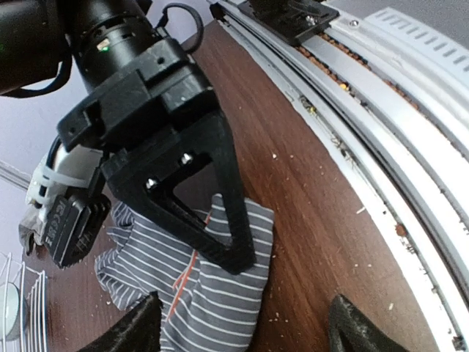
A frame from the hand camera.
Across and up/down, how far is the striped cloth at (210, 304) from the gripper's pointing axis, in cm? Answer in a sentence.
Aligning the claw with the striped cloth at (210, 304) in the end effector's frame takes 1.8 cm to the left and 2.4 cm down.
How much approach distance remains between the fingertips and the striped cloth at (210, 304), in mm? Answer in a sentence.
Depth-wise, along the approach, the striped cloth at (210, 304) lies in front of the fingers by 20 mm.
